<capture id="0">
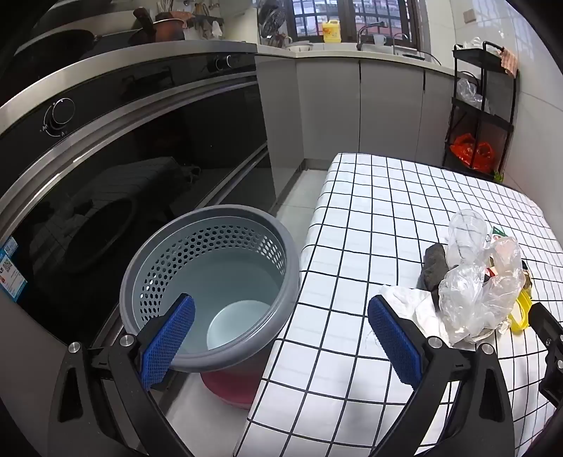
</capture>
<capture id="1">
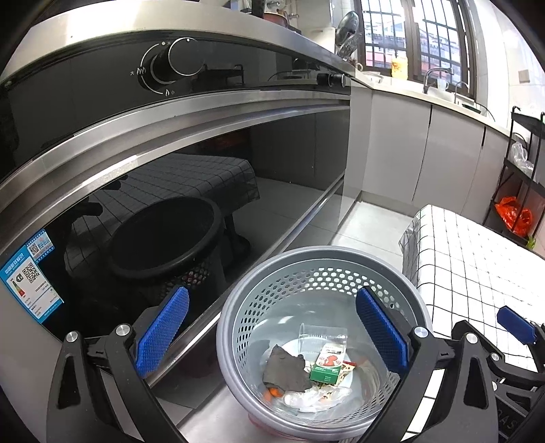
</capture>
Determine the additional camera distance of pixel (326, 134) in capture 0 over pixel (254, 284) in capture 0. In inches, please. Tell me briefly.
It's 27.8 inches farther away.
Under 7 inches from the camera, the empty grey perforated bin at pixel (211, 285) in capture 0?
No.
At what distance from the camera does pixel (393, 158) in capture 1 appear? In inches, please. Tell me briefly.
I'd say 40.7 inches.
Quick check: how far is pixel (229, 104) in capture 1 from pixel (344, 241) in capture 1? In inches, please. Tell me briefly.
It's about 36.2 inches.
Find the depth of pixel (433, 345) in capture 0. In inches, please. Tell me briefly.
2.3 inches or so.
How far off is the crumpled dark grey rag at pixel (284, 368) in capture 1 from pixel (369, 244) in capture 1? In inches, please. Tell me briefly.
It comes to 32.3 inches.
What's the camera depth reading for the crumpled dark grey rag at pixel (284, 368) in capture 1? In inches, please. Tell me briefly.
13.0 inches or so.
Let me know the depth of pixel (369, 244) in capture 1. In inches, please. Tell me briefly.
I'd say 38.4 inches.
